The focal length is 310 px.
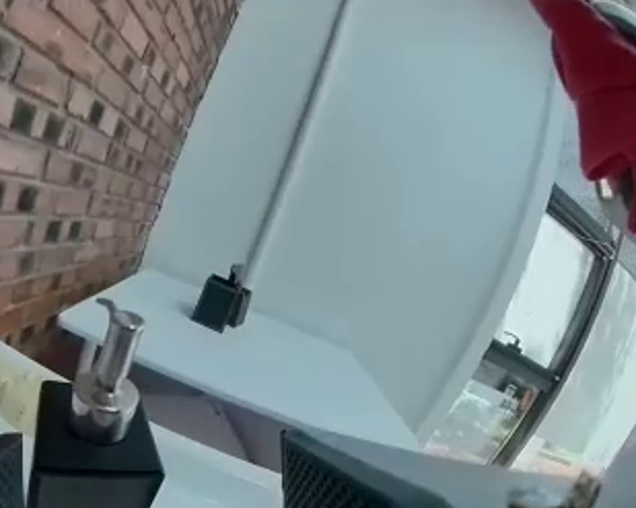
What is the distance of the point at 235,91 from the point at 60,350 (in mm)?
1051

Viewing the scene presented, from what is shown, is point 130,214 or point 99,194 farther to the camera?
point 130,214

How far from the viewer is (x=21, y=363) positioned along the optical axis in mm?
199

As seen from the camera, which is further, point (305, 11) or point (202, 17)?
point (305, 11)

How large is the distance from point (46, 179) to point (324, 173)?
894 millimetres

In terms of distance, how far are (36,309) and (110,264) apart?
32.9 centimetres

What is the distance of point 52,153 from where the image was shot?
37.3cm

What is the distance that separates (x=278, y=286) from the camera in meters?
1.127

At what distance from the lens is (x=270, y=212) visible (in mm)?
1102

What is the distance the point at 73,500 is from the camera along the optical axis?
0.253 feet

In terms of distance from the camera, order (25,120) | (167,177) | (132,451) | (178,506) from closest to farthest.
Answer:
1. (132,451)
2. (178,506)
3. (25,120)
4. (167,177)

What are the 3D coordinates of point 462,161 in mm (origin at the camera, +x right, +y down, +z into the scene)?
(555, -343, 1221)

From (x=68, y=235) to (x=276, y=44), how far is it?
102.0 cm

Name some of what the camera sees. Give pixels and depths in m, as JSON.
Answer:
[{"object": "dispenser", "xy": [89, 465], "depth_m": 0.085}]

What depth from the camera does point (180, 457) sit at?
245 millimetres

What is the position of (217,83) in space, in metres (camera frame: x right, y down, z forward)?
(-0.328, -0.642, 1.047)

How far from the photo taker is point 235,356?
648mm

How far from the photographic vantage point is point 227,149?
1072 millimetres
